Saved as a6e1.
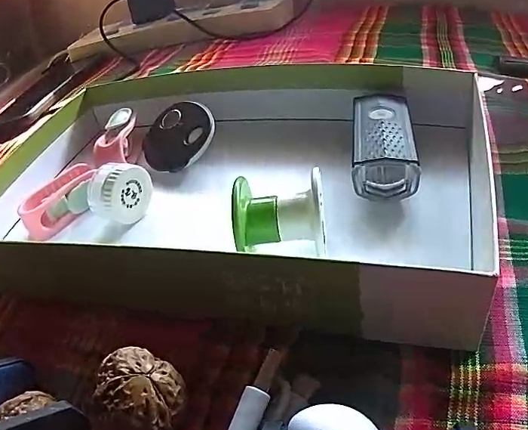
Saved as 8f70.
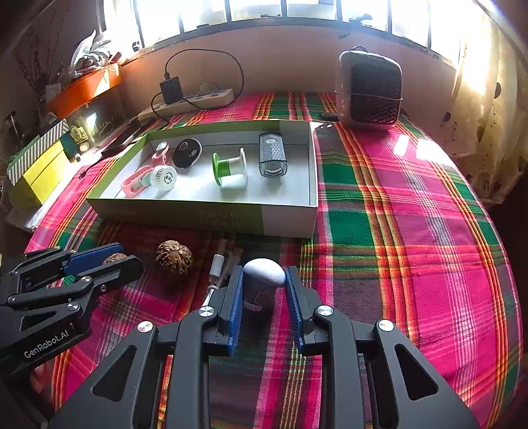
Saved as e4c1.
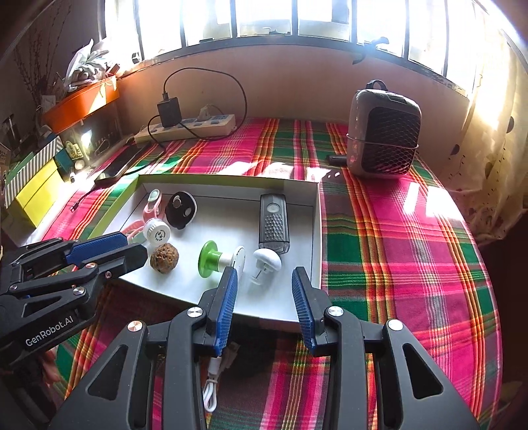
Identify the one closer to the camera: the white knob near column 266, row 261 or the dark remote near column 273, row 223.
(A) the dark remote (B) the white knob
(B) the white knob
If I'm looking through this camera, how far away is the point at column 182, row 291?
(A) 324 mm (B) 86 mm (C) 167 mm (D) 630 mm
(C) 167 mm
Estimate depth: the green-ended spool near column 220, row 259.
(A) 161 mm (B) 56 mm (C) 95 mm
(A) 161 mm
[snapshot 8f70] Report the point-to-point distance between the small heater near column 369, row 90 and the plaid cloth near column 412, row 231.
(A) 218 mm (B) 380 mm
(A) 218 mm
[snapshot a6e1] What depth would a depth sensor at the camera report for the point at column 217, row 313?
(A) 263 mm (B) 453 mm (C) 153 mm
(C) 153 mm
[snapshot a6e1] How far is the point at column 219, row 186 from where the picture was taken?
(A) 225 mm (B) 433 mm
(A) 225 mm
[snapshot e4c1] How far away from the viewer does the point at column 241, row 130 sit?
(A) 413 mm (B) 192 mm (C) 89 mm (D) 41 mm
(A) 413 mm
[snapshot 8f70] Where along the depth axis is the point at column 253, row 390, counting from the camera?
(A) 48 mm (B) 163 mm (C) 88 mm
(C) 88 mm
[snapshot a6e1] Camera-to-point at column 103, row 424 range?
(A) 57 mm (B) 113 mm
(B) 113 mm
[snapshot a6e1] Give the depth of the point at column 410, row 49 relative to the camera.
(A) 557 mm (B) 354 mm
(B) 354 mm
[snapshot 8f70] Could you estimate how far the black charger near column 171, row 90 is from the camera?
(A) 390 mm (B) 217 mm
(A) 390 mm
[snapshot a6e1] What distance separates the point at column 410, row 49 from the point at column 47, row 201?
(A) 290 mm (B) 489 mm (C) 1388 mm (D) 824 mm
(A) 290 mm
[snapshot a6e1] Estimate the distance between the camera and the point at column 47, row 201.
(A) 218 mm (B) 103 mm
(A) 218 mm
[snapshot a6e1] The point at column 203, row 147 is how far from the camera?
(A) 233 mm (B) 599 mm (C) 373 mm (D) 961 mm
(A) 233 mm
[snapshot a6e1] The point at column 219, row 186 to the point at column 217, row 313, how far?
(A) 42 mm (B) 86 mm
(B) 86 mm
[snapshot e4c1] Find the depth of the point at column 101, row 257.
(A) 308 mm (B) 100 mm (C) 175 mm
(B) 100 mm
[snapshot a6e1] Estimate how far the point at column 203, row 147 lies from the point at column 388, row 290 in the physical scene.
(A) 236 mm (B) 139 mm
(B) 139 mm
